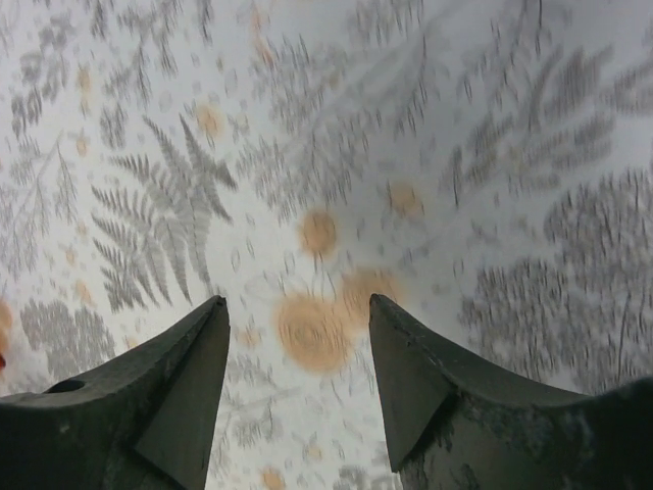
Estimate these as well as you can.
Q: So how far is the spot at x=473, y=430 from the spot at x=322, y=252, in mm?
A: roughly 155 millimetres
Q: How far is it from the spot at x=417, y=107 over to the spot at x=536, y=372, in mm?
A: It comes to 116 millimetres.
Q: What's the camera's distance to the spot at x=322, y=252, in mm?
A: Looks like 212 millimetres.
Q: am i right that the spot at x=473, y=430 is further from camera than the spot at x=407, y=256
(Y/N)
A: N
